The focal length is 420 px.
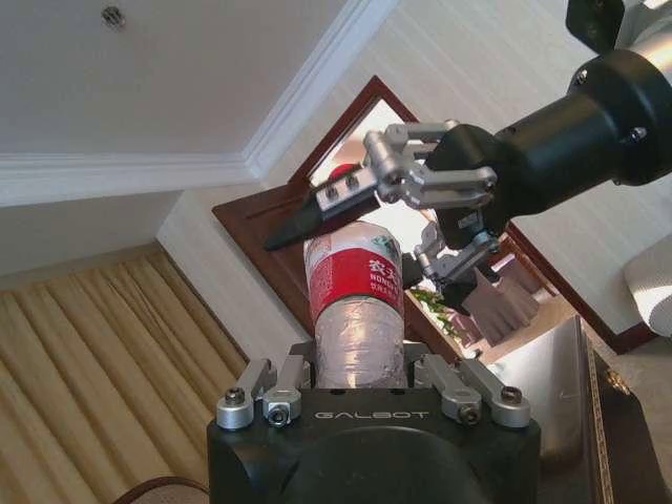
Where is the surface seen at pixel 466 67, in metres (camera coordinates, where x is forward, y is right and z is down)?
(2.314, 0.726, -1.065)

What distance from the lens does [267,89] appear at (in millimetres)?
2638

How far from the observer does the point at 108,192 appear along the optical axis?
6.731 feet

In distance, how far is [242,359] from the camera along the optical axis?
2.900 m

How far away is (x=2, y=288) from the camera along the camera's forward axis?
222.7 cm

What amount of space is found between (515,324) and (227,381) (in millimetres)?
2735

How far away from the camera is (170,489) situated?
1623 mm

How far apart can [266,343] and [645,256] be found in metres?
2.035

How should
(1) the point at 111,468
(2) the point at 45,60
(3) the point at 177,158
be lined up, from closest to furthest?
(2) the point at 45,60, (1) the point at 111,468, (3) the point at 177,158

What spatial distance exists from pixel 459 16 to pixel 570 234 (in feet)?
4.442

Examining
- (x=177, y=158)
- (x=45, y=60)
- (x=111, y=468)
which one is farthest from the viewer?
(x=177, y=158)

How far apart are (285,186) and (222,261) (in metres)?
0.707

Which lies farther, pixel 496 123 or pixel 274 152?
pixel 274 152

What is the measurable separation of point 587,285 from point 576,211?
1.345ft

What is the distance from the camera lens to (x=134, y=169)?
7.450ft

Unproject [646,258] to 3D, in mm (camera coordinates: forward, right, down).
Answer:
(1994, 1503, 11)

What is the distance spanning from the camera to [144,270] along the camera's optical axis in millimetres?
2960

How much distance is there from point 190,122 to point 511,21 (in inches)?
72.98

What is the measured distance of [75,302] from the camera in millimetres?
2482

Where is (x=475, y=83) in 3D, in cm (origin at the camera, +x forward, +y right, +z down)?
(231.2, 77.2, -97.5)

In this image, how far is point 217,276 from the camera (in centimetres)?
246.8

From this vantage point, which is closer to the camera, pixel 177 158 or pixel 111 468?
pixel 111 468
